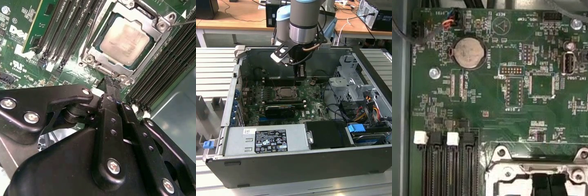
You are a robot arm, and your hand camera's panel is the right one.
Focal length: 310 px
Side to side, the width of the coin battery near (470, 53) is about 0.021 m.
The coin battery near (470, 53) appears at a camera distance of 0.199 m.
